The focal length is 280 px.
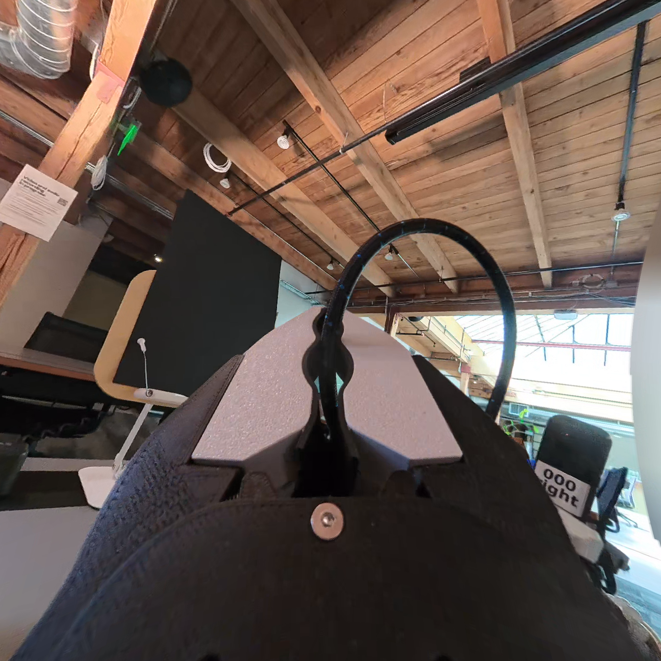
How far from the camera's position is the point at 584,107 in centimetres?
205.2

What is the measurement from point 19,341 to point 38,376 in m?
5.454

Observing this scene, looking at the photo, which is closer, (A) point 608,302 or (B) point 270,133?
(B) point 270,133

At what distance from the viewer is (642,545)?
3241mm

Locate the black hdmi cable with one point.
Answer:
[421, 229]

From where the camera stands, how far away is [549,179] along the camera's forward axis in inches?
103.99

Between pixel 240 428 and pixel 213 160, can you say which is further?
pixel 213 160

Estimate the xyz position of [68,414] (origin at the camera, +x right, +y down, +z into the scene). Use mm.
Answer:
(-1333, 429, 1412)

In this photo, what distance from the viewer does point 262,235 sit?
15.604ft

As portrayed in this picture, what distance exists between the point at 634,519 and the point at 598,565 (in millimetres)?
4986

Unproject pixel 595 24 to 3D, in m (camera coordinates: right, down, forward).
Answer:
(1.333, -1.537, 1.394)

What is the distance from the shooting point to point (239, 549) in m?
0.046

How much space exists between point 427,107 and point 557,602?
255.3 centimetres

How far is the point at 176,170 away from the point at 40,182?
83.56 inches

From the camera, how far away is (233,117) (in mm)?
2925

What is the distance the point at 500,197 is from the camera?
2.975 m

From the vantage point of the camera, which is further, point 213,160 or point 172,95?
point 213,160

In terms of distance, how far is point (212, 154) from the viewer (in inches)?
130.05
